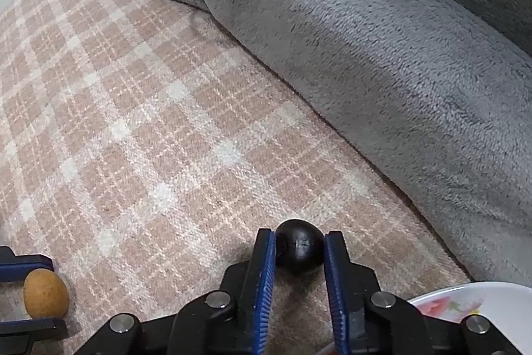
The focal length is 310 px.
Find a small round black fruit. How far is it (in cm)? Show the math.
Position in the image: (299, 247)
Edges: (299, 219), (299, 273)
Span in pixels = 273 - 219 = 54 px
True span ≈ 2.2 cm
Distance = focal length · true span / span in pixels = 310 · 2.2 / 54 = 12.6 cm
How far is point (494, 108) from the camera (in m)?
0.098
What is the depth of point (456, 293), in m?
0.098
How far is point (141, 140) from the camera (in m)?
0.151
